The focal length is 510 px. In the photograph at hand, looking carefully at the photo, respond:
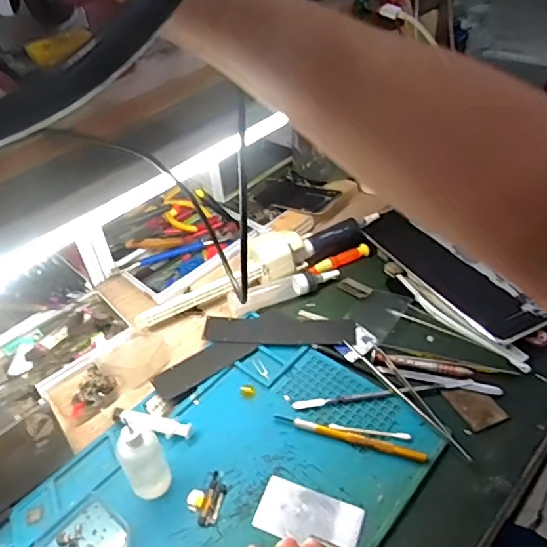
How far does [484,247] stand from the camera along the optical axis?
253 mm

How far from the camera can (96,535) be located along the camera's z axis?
41.1cm

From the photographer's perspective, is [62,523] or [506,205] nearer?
[506,205]

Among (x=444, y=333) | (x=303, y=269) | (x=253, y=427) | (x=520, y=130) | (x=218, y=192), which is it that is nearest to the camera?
(x=520, y=130)

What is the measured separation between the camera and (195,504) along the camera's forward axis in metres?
0.425

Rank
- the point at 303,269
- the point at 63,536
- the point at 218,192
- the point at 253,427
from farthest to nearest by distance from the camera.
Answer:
the point at 218,192, the point at 303,269, the point at 253,427, the point at 63,536

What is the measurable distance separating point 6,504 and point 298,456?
25.4 cm

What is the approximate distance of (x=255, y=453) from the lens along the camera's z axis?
46.1 centimetres

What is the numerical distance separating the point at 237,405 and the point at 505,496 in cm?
23.6

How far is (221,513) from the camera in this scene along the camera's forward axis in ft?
1.378

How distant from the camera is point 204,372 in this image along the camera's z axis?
0.527m

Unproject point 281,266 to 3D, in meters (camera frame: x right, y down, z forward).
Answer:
(0.009, -0.008, 0.611)

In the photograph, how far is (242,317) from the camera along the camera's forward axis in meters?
0.581

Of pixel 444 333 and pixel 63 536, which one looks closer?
pixel 63 536

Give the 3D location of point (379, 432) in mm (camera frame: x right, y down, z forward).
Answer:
(93, 141, 464)

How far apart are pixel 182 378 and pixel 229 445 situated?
0.290 feet

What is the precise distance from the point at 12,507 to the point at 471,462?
1.289 ft

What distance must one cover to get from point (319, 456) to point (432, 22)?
534mm

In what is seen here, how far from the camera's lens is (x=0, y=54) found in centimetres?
38.7

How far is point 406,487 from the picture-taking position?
429 mm

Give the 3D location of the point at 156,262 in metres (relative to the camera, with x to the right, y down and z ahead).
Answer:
(-0.159, -0.016, 0.675)

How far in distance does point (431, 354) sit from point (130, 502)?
316 mm

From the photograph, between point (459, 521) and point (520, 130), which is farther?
point (459, 521)
